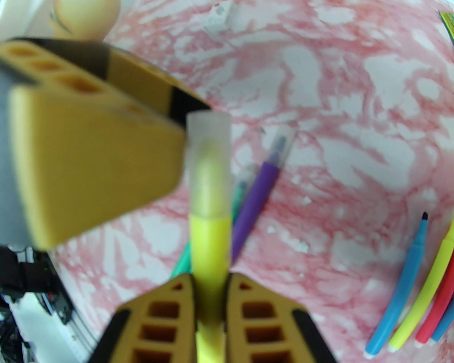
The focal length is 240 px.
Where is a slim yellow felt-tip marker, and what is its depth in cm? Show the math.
Pixel: (208, 127)
Endpoints: (190, 237), (231, 236)
Span in the image = sqrt((231 - 190)^2 + (237 - 236)^2) = 41 px
Physical span: about 1.4 cm
Distance from the camera = focal length * physical span / span in the image = 240 * 1.4 / 41 = 8.2 cm
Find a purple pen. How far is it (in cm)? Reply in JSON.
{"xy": [256, 199], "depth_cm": 18.3}
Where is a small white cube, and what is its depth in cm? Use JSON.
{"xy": [220, 15], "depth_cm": 25.7}
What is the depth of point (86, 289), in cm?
27.8
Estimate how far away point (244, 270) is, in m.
0.185
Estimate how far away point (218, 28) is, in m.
0.264
